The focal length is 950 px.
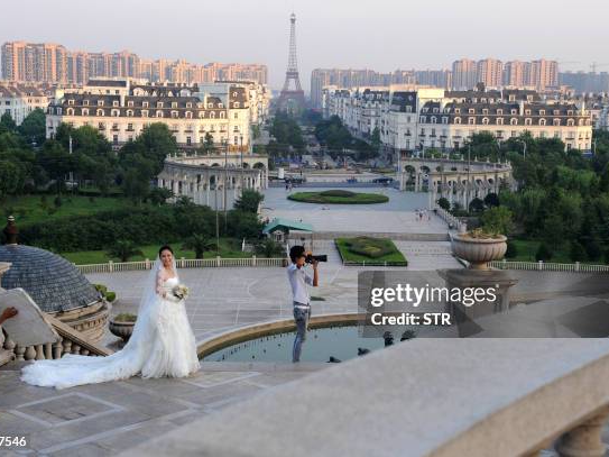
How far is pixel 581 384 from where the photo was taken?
380 centimetres

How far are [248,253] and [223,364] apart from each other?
3280 cm

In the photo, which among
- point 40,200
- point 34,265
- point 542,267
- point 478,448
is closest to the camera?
point 478,448

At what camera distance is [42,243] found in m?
44.0

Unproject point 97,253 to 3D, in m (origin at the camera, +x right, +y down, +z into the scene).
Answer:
(-9.54, 1.14, 43.42)

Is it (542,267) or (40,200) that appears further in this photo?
(40,200)

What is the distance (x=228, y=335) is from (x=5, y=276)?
1002 centimetres

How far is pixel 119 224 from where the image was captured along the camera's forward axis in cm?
4689

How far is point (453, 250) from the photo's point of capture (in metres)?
13.4

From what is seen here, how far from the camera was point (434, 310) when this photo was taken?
1254 centimetres

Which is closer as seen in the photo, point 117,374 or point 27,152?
point 117,374

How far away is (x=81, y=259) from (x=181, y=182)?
29.9m

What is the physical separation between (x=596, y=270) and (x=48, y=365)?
31.9 meters

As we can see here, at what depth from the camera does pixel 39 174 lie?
65.1m

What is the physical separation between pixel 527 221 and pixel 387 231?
7.43 meters

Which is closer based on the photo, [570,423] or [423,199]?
[570,423]

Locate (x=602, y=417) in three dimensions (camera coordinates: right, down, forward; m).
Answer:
(1.24, 0.78, 3.93)

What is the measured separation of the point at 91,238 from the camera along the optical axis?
1776 inches

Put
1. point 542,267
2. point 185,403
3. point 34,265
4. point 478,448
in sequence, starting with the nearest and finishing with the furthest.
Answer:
point 478,448
point 185,403
point 34,265
point 542,267

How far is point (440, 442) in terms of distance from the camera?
120 inches

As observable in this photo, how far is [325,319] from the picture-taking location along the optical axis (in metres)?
29.9

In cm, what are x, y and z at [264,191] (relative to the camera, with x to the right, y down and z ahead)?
(-326, -299, 7629)

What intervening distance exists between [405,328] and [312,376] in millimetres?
13901
